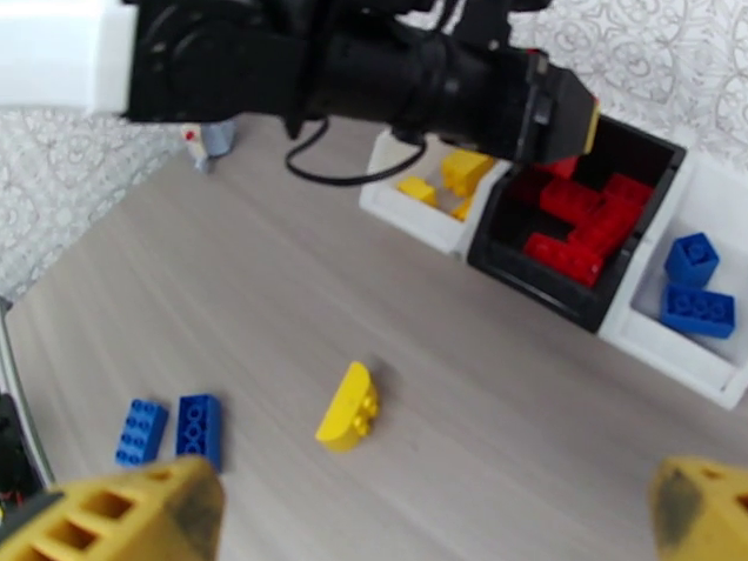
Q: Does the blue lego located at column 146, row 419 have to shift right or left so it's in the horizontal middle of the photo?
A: right
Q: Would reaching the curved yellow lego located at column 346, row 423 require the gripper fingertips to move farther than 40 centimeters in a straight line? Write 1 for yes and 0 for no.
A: 0
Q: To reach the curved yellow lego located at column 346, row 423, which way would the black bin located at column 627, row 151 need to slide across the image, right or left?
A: left
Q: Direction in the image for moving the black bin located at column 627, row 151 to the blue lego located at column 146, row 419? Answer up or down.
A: down
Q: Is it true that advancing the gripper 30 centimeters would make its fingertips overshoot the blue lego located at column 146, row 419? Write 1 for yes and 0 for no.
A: 1
